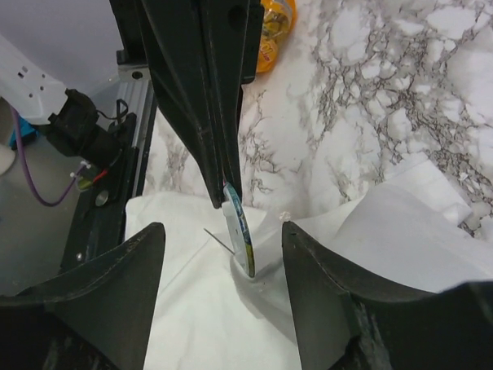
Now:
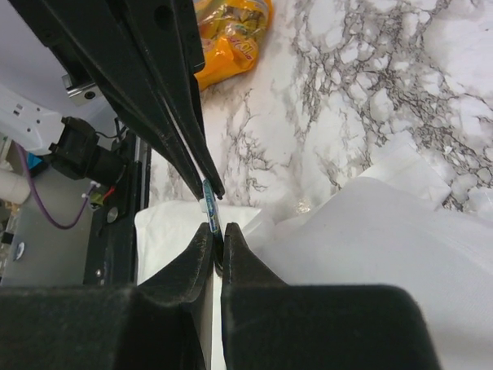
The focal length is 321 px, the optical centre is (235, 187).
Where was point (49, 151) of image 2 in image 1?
[48, 121]
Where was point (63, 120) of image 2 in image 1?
[67, 91]
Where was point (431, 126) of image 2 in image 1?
[448, 151]
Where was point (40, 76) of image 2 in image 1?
[42, 45]
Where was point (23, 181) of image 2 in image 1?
[6, 151]
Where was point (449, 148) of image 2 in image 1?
[464, 175]
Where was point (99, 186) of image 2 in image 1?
[89, 167]
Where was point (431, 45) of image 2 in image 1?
[454, 73]
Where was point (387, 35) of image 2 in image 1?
[411, 57]
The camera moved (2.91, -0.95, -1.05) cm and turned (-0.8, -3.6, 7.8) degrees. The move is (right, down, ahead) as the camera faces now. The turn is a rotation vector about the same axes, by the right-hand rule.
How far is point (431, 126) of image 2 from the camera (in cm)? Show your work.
Same point in image 1: (448, 151)
Lens distortion: small
With the camera's turn undone = (448, 151) rotated by (0.8, 3.6, -7.8) degrees = (471, 113)
Parallax in x = 471 − 431 = 40 px
Pixels from centre = 471 − 235 = 236 px
Depth = (focal length × move right − pixels from centre × move ahead) ÷ parallax = (321 × 2.91 − 236 × (-1.05)) ÷ 40 = (934.11 − (-247.8)) ÷ 40 = 1181.91 ÷ 40 = 29.5 cm
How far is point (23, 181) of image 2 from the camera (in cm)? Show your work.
Same point in image 1: (6, 151)
Lens distortion: small
With the camera's turn undone = (6, 151) rotated by (0.8, 3.6, -7.8) degrees = (32, 177)
Parallax in x = 32 − 23 = 9 px, too small to triangulate
Depth by eye ≈ 86.9 cm
